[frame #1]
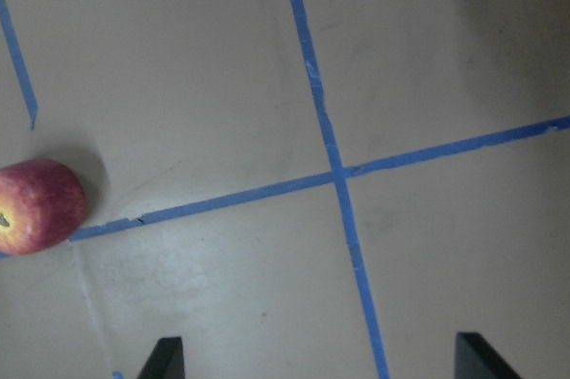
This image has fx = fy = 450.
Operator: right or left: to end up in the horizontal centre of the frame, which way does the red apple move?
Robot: right
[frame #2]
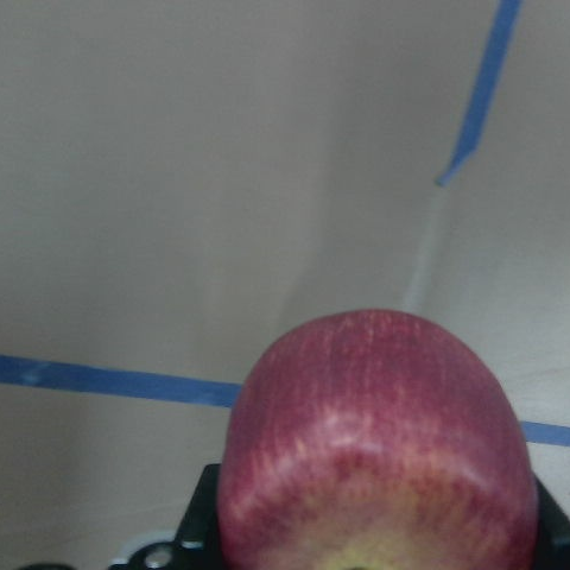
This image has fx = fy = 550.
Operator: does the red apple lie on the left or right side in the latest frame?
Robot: right
